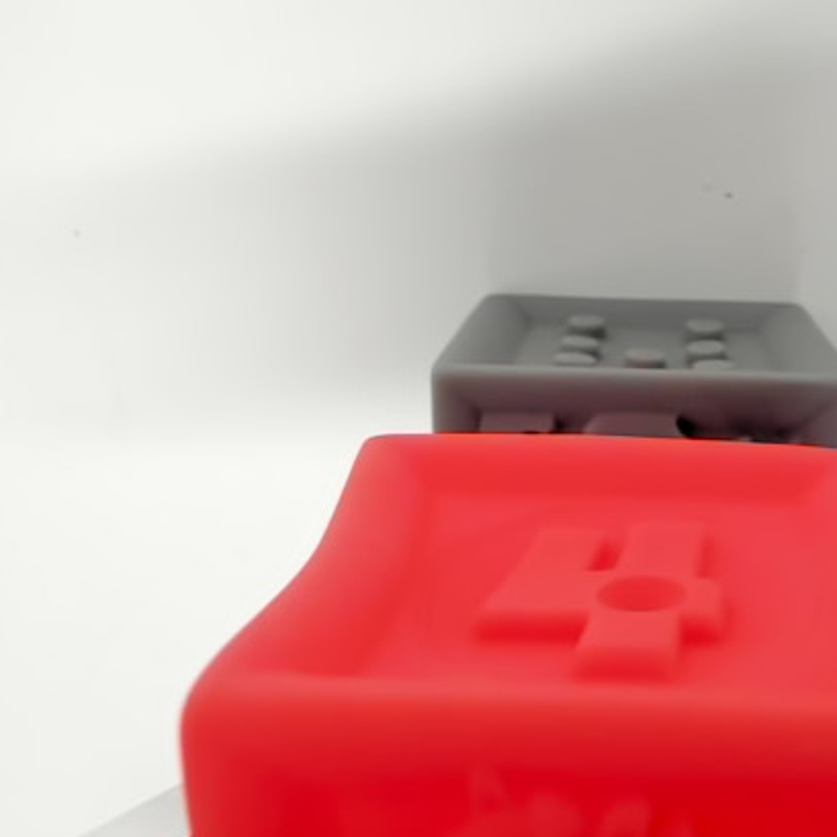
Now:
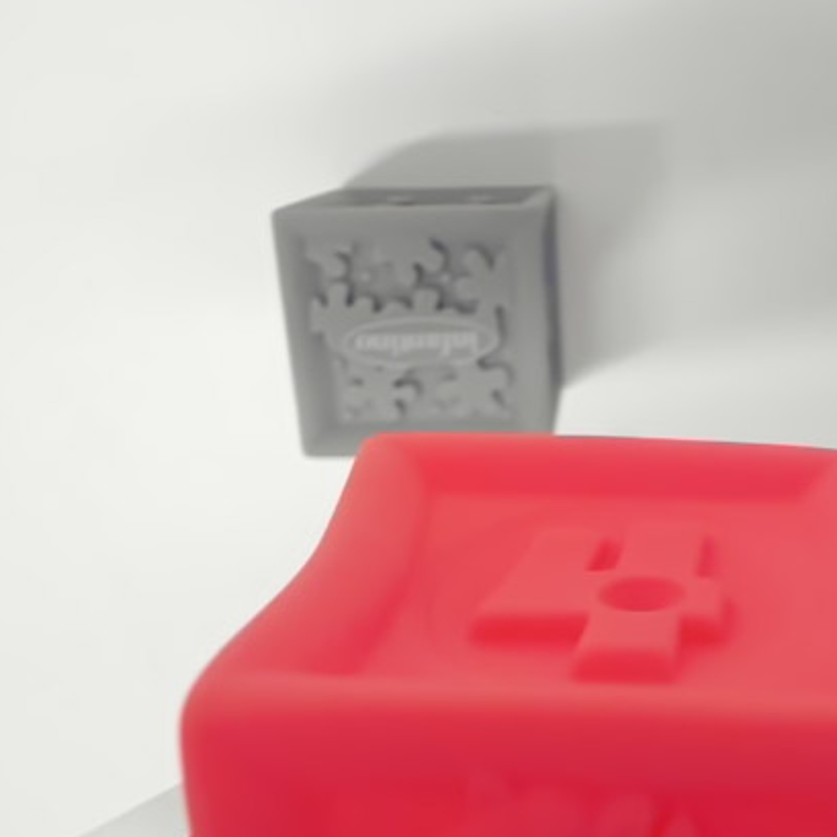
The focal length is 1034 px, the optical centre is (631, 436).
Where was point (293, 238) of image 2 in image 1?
[462, 408]
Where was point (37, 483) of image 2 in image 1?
[32, 666]
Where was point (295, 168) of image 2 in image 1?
[429, 261]
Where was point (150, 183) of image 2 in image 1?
[218, 269]
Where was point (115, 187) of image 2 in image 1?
[168, 272]
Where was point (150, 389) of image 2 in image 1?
[197, 550]
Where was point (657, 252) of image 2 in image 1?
out of view
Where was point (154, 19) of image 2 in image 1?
[241, 36]
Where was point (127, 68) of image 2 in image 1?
[197, 105]
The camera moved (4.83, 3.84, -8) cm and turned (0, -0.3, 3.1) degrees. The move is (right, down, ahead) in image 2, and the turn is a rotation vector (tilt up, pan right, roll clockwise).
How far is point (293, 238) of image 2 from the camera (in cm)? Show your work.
Same point in image 1: (462, 408)
Lens distortion: small
Corrected for the turn = (462, 408) rotated by (0, 0.3, -3.1) degrees = (466, 417)
Disparity in y = 417 - 238 = 179 px
Pixels from centre = 417 - 436 = -19 px
Depth = (focal length * move down - pixels from centre * move ahead) / disparity = (1034 * 3.84 - (-19) * (-8)) / 179 = (3970.56 - 152) / 179 = 3818.56 / 179 = 21.3 cm
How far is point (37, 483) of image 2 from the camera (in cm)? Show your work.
Same point in image 1: (32, 666)
Lens distortion: small
Corrected for the turn = (32, 666) rotated by (0, 0.3, -3.1) degrees = (52, 697)
Disparity in y = 697 - 483 = 214 px
Pixels from centre = 697 - 436 = 261 px
Depth = (focal length * move down - pixels from centre * move ahead) / disparity = (1034 * 3.84 - 261 * (-8)) / 214 = (3970.56 - (-2088)) / 214 = 6058.56 / 214 = 28.3 cm
